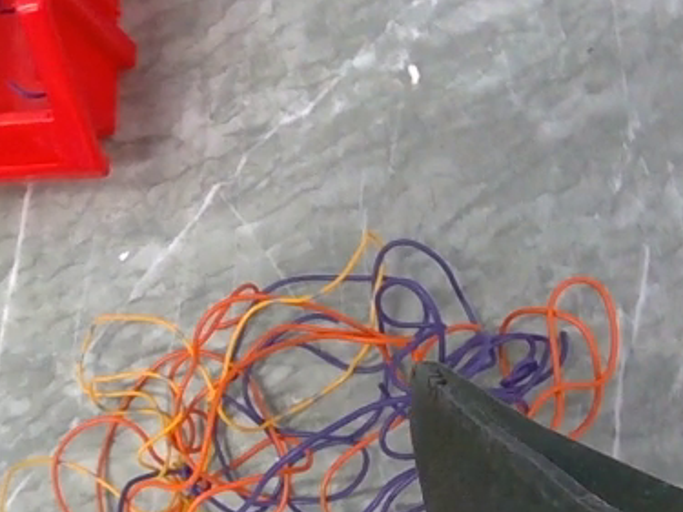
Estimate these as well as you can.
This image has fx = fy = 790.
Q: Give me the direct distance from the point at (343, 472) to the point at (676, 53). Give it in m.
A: approx 0.181 m
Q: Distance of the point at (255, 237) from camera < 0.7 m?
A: Yes
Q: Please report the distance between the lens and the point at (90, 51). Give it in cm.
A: Its depth is about 28.3 cm.
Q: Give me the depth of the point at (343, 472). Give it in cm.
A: 27.5 cm, roughly.
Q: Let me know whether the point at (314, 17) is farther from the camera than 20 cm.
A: Yes
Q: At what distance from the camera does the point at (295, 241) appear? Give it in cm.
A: Its depth is about 29.4 cm.
